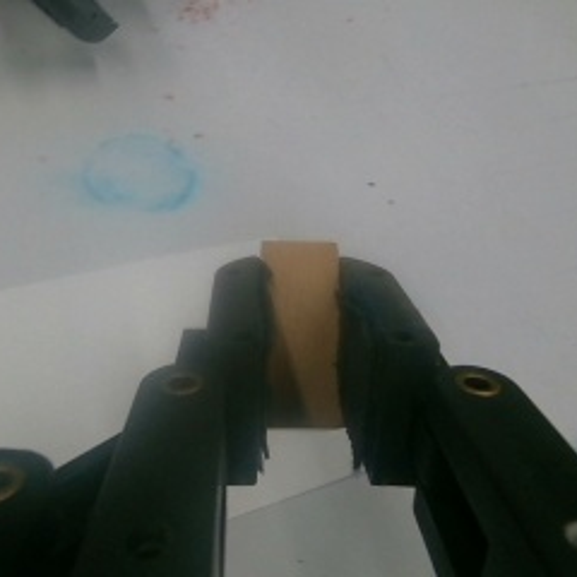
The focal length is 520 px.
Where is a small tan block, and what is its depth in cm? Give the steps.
Pixel: (301, 316)
Opposite edges: (300, 241), (303, 426)
Apparent size = √((303 − 300)² + (426 − 241)²) = 185 px
Actual size ≈ 3.7 cm
Distance = focal length × actual size / apparent size = 520 × 3.7 / 185 = 10.4 cm
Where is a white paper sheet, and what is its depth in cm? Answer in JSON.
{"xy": [37, 361], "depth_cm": 18.0}
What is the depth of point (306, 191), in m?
0.239
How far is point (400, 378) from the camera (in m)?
0.077
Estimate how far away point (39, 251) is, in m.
0.203
